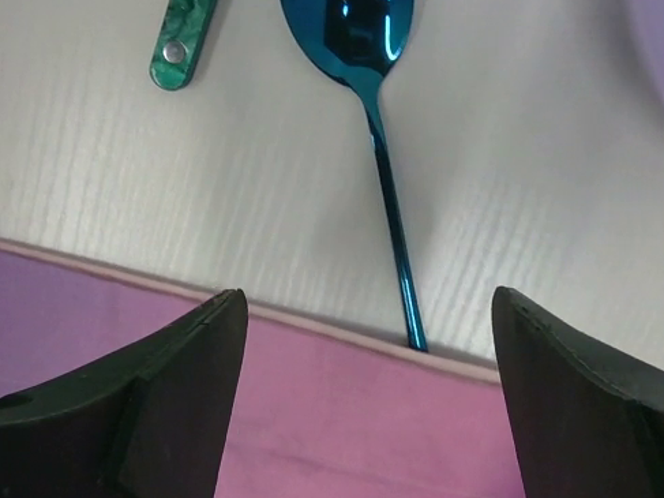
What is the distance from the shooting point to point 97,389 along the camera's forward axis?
0.08 meters

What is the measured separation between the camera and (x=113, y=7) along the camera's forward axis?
0.545ft

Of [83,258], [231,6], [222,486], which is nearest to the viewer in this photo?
[231,6]

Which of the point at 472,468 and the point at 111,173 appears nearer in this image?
the point at 111,173

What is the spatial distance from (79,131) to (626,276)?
19.5 centimetres

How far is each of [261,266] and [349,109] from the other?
61 millimetres

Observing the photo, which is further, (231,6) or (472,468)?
(472,468)

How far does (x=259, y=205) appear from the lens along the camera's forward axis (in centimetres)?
18.2

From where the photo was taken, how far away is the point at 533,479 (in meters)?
0.11

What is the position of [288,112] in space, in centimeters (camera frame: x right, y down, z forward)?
(-1.4, -4.4, 17.3)

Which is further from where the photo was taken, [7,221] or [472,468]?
[472,468]

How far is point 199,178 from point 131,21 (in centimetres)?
5.2

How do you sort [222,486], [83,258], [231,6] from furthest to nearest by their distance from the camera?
[222,486] > [83,258] > [231,6]

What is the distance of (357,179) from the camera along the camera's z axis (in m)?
0.18

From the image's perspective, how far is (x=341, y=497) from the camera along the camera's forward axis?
211 mm

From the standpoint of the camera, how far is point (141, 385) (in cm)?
8.7

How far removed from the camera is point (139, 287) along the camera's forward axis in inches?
7.46

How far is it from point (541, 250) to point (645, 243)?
0.124 feet

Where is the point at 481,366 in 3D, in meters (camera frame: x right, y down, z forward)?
(0.056, 0.044, 0.196)

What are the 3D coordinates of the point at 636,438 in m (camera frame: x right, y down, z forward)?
(0.040, 0.025, 0.068)

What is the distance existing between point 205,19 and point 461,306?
0.13 meters

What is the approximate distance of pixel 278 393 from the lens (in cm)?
19.9

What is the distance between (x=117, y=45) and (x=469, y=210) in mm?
126
